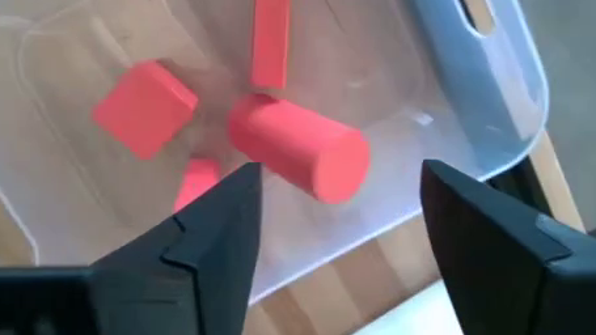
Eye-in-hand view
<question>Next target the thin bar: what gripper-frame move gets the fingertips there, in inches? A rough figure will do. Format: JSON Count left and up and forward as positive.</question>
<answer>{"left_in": 1, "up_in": 1, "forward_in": 3}</answer>
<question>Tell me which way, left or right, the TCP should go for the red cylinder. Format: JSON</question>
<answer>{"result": "left"}</answer>
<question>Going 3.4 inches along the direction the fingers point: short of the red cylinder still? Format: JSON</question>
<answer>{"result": false}</answer>
